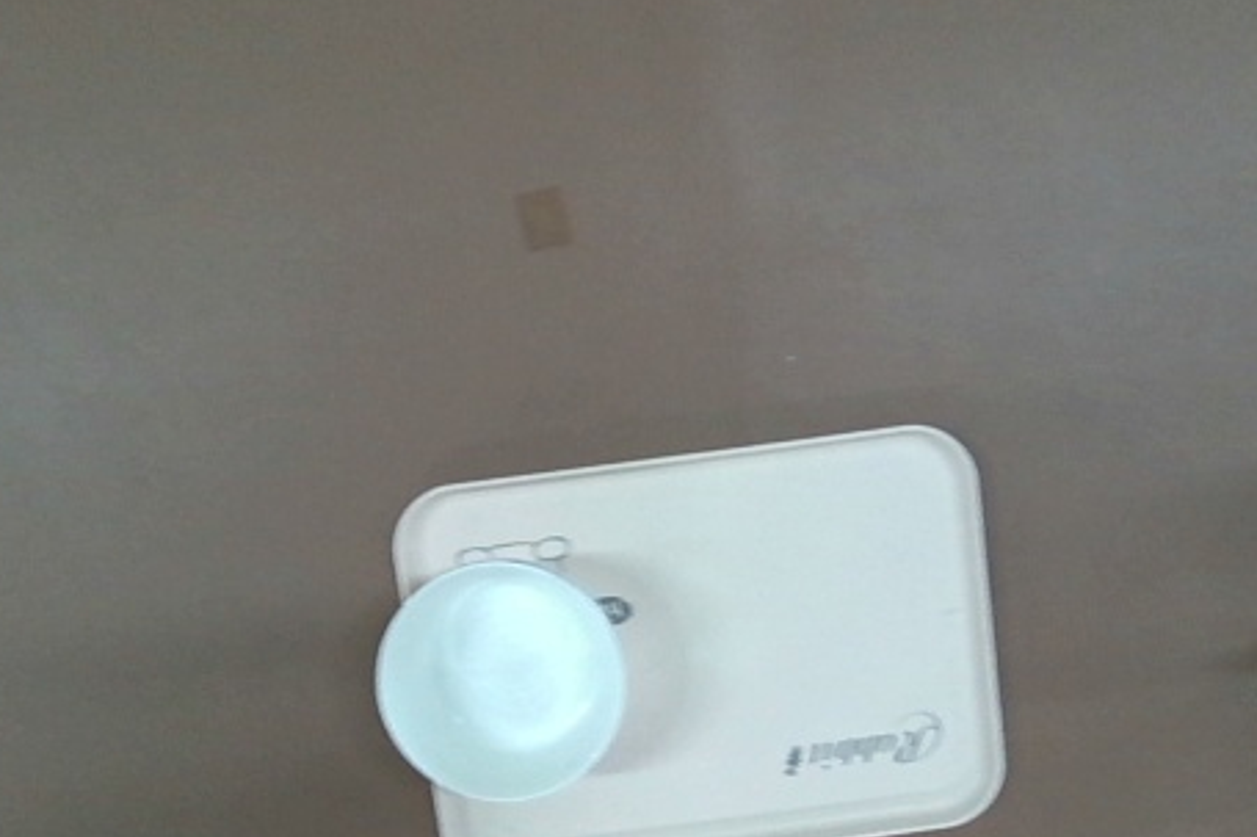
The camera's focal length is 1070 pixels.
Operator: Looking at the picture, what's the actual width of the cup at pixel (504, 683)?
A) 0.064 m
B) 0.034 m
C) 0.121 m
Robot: C
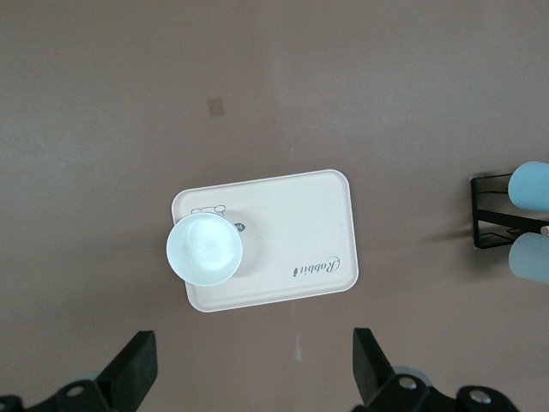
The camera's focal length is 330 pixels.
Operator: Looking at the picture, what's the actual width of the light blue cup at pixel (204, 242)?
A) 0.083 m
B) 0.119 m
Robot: B
